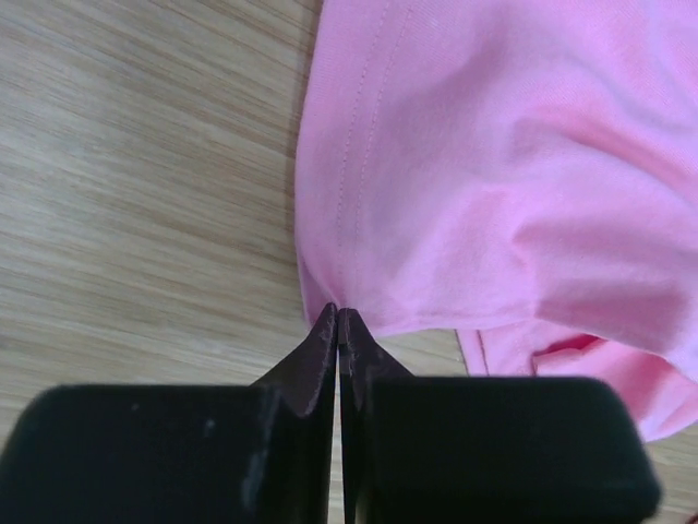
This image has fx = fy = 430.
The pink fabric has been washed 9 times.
Is the point at column 530, row 98 nearer the camera than the point at column 159, row 51, or is it the reverse? -> That would be the point at column 159, row 51.
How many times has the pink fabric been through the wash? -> The pink fabric has been washed 9 times.
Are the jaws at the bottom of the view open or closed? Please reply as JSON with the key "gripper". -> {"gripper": "closed"}
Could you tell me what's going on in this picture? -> A dark two-fingered gripper is pointing at the edge of a pink piece of fabric. The fabric lies loosely folded on a light surface with a wood-grain look, and a line of double stitching runs along one side of it.
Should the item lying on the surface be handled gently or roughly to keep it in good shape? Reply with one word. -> Gently
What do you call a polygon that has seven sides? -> A heptagon
